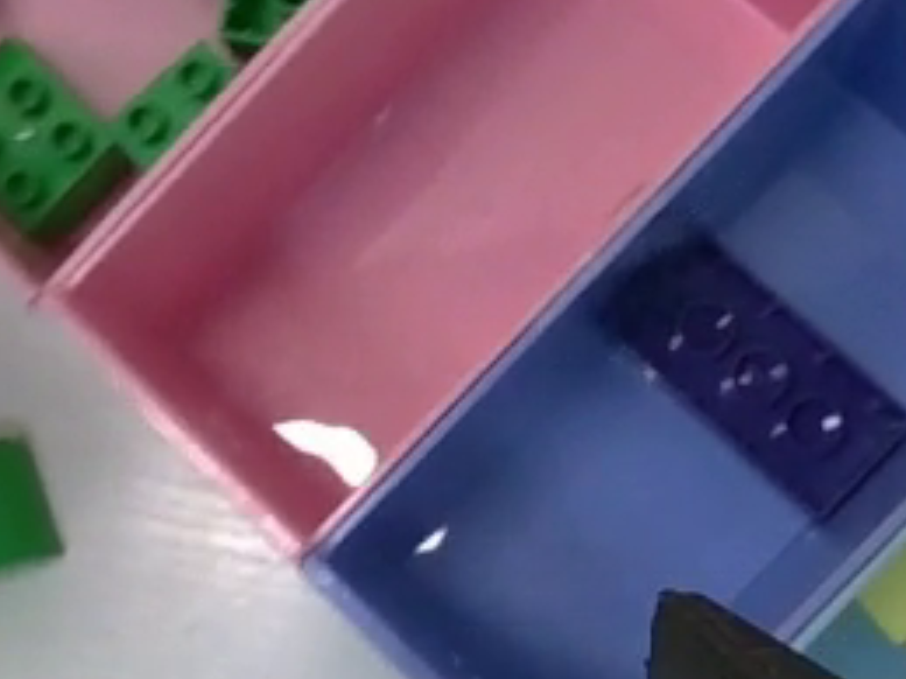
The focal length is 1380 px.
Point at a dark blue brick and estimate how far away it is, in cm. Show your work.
Location: (701, 320)
Opposite edges: (711, 420), (803, 319)
Span in the image = sqrt((803 - 711)^2 + (420 - 319)^2) = 137 px
Real span ≈ 3.0 cm
Distance = focal length * real span / span in the image = 1380 * 3.0 / 137 = 30.2 cm
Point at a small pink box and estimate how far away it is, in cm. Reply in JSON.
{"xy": [571, 5], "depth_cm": 33.1}
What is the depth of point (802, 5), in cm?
30.5
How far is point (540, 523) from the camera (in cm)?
32.4
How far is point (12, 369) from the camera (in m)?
0.351
